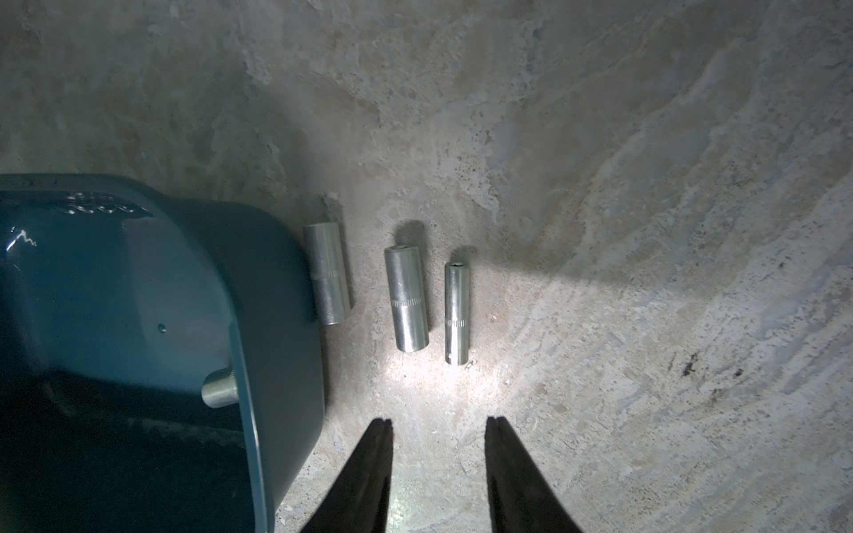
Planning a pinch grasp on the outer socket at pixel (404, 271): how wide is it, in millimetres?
I'd say 16 millimetres.
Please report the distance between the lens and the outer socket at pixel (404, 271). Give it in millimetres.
Estimated at 135 millimetres.
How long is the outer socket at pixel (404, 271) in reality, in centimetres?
Looks like 4.8 centimetres.
